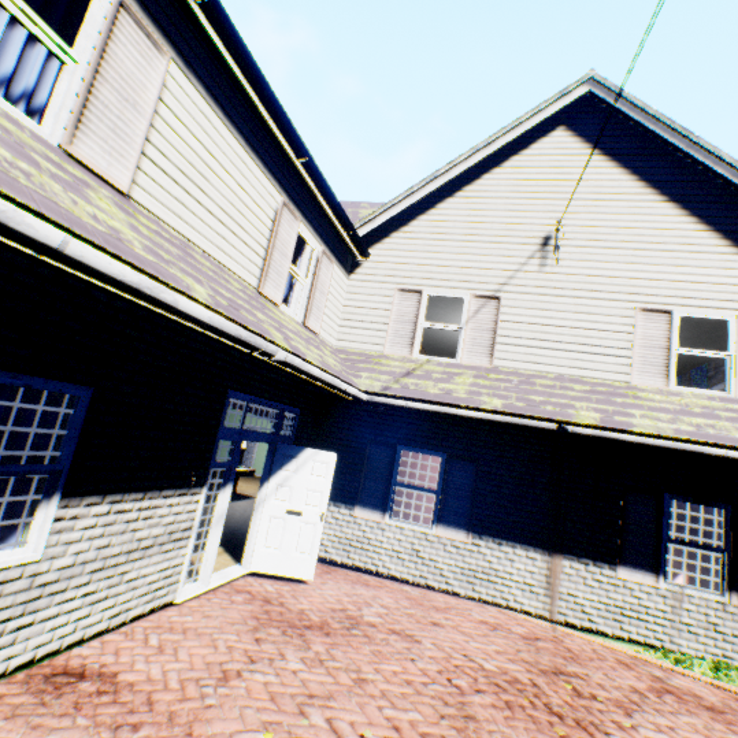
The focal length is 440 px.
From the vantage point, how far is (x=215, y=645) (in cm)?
524

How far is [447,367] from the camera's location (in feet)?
30.2

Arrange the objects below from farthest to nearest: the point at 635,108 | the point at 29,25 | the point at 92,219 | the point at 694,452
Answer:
1. the point at 635,108
2. the point at 694,452
3. the point at 29,25
4. the point at 92,219

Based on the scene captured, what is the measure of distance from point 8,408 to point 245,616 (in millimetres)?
3994

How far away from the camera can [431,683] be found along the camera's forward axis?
511cm

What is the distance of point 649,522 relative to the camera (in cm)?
785

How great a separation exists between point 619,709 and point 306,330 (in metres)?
6.96

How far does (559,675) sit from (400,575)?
3573 mm

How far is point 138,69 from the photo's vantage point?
167 inches

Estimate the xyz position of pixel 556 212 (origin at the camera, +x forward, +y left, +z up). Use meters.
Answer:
(9.45, -4.15, 3.47)

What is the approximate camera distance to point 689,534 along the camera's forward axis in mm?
10953

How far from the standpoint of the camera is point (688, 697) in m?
5.67

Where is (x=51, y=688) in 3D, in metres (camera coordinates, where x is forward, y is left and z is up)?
(4.06, 2.81, -2.81)

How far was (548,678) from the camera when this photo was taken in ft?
18.6

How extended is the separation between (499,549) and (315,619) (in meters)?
3.85

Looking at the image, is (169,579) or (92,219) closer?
(92,219)

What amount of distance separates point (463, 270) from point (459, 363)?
7.08 ft

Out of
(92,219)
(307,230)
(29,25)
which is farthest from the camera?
(307,230)

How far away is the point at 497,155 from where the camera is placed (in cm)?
1011

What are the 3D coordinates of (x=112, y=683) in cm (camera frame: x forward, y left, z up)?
(424, 237, -291)

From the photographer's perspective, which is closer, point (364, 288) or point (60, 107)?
point (60, 107)

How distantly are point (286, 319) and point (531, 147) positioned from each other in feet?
23.7

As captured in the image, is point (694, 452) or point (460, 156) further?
point (460, 156)
